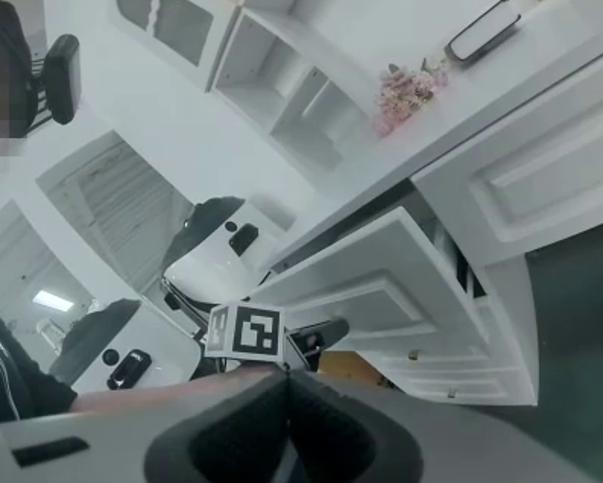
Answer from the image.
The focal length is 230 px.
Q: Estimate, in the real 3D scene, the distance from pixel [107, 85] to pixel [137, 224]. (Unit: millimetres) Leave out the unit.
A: 2564
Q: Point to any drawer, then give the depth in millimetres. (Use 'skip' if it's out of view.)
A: [404, 284], 244 millimetres
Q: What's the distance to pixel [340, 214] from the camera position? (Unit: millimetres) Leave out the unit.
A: 308
